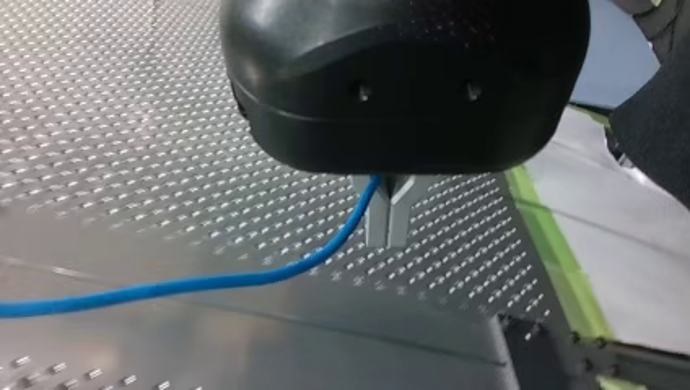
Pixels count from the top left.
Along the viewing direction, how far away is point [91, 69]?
54.7 centimetres
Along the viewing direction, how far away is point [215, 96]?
58.8 centimetres
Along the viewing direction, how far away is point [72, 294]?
32.8 centimetres
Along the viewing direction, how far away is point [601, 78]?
111.4 centimetres
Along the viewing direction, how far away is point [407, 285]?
44.1 centimetres
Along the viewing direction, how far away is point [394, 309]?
41.3 centimetres
